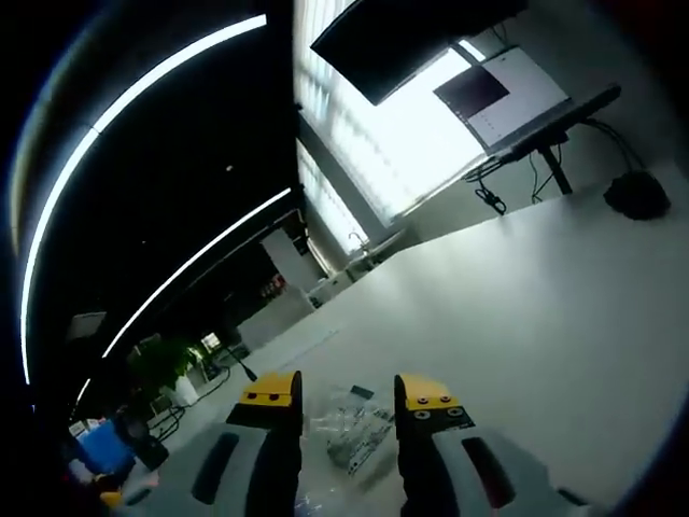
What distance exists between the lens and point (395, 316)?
361 mm

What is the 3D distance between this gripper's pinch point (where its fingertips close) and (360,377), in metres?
0.14

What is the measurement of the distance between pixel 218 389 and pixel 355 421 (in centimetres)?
72.7

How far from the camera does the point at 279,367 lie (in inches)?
18.69

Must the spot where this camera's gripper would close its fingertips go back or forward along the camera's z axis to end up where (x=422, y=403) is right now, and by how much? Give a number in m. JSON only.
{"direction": "back", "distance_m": 0.050}

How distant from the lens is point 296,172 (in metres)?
3.75

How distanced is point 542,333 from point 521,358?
0.03m

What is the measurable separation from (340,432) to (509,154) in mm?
437

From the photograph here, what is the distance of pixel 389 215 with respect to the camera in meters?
2.09

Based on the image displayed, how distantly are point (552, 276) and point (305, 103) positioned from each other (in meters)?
2.72

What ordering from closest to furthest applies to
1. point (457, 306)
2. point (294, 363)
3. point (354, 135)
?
point (457, 306)
point (294, 363)
point (354, 135)

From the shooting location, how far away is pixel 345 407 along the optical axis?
0.20 meters

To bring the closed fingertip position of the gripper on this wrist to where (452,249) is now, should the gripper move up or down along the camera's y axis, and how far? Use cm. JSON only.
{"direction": "up", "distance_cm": 9.4}

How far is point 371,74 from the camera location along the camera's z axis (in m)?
0.50

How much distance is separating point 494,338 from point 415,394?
0.408 feet

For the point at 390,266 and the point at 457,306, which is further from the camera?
the point at 390,266

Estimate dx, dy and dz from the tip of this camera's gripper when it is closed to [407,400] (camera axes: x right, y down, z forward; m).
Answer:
(0.009, 0.000, -0.047)

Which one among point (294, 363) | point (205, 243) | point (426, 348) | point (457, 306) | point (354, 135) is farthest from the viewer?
point (205, 243)

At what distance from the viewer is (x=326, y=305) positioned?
937mm

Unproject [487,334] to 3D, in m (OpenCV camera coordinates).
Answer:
(0.117, 0.063, 0.178)

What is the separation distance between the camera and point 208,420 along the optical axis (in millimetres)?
346

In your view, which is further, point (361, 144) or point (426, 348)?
point (361, 144)

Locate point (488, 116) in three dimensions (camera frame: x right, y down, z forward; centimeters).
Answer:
(34.4, -39.4, 43.6)

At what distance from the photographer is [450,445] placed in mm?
49

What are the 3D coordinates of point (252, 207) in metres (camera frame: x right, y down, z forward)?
(-1.902, -1.049, 3.701)

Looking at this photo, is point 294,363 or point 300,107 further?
point 300,107

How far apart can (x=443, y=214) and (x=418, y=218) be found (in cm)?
28.4
